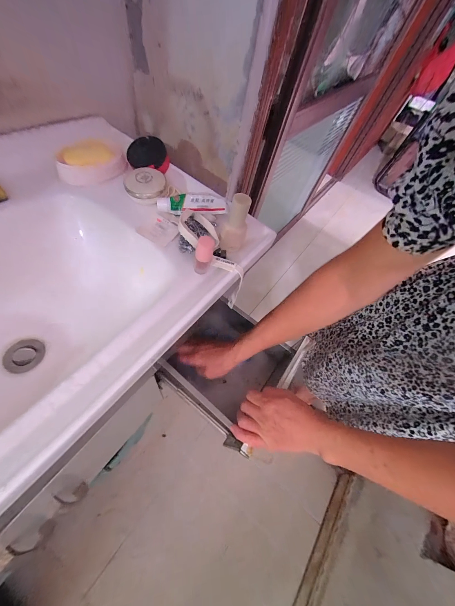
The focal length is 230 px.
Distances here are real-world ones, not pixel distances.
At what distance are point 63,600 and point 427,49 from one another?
2976mm

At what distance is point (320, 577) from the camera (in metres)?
0.724

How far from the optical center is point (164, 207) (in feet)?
1.292

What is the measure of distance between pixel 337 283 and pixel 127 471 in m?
0.957

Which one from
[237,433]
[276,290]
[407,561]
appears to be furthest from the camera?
[276,290]

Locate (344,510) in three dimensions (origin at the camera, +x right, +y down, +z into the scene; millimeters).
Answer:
(401, 707, 796)

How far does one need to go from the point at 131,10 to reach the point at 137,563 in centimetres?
142.2

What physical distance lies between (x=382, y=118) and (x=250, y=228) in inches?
80.54

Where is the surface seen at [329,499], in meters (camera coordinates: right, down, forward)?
(0.381, 0.731, 0.868)

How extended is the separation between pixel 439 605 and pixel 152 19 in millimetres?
1222

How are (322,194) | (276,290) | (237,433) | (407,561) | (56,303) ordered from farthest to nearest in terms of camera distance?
(322,194), (276,290), (407,561), (56,303), (237,433)

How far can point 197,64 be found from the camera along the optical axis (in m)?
0.402

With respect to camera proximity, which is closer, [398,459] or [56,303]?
[398,459]

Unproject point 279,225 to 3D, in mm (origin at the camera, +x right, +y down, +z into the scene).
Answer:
(346, -516, 1493)

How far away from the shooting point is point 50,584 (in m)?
0.679

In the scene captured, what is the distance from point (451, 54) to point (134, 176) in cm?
232.0

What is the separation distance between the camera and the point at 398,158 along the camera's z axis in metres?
1.650

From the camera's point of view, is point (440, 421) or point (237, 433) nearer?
point (237, 433)

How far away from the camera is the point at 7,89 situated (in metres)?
0.346

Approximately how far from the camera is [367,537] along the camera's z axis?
2.256 ft

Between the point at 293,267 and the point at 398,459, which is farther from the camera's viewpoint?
the point at 293,267

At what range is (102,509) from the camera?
2.549ft

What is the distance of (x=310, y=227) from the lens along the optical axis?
1.551 meters
